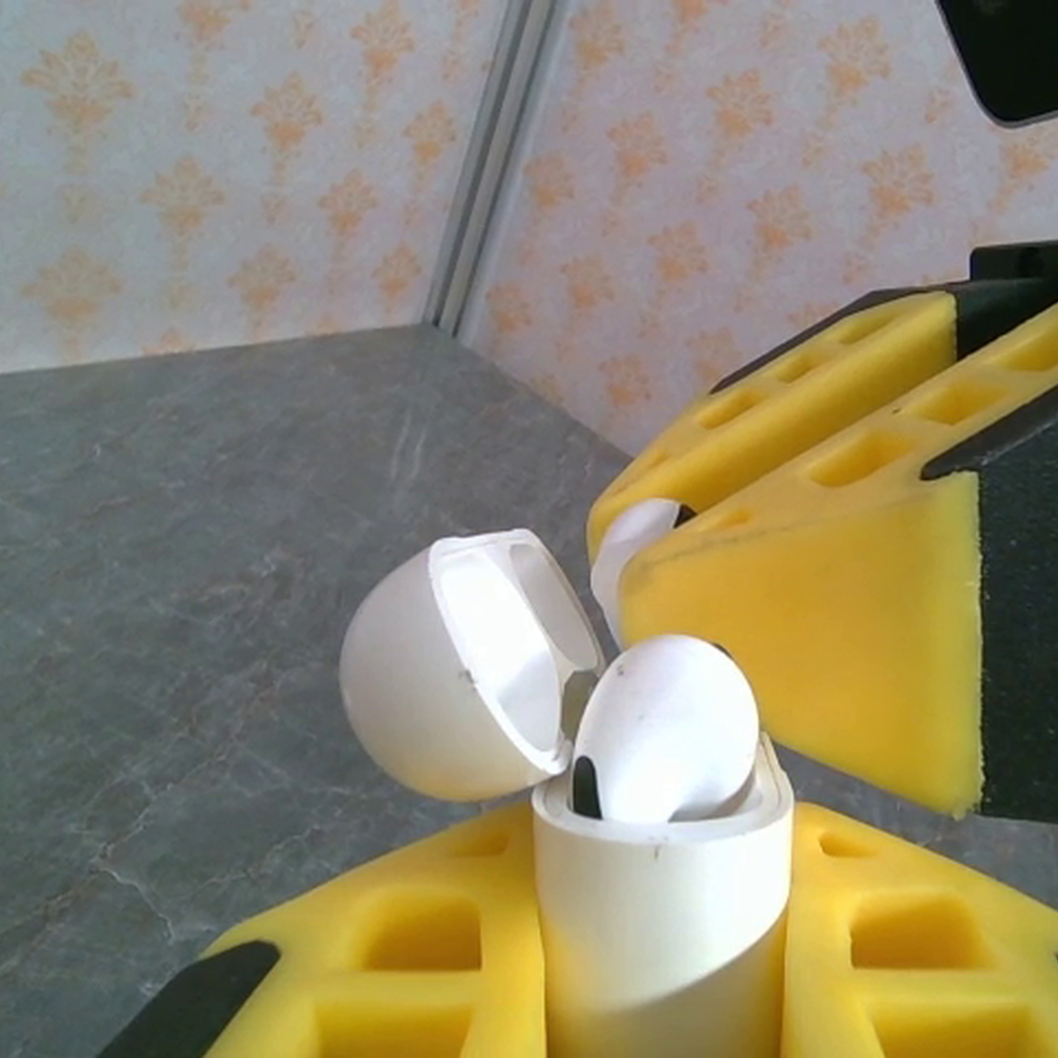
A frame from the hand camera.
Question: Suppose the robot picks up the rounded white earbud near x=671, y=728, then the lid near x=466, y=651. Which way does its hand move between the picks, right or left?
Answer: left

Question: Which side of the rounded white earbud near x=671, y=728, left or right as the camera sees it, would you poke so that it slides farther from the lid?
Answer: left

